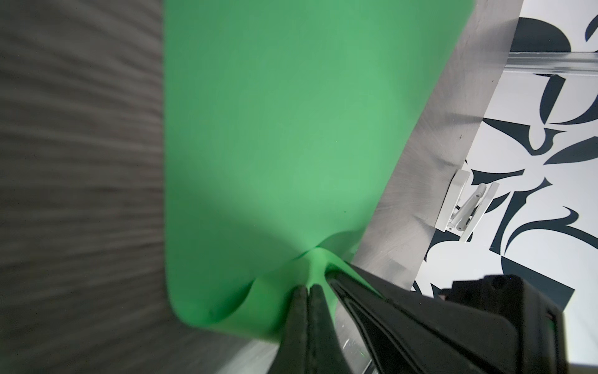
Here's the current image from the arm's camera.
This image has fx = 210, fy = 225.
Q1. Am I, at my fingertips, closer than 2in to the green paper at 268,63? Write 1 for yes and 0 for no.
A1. 0

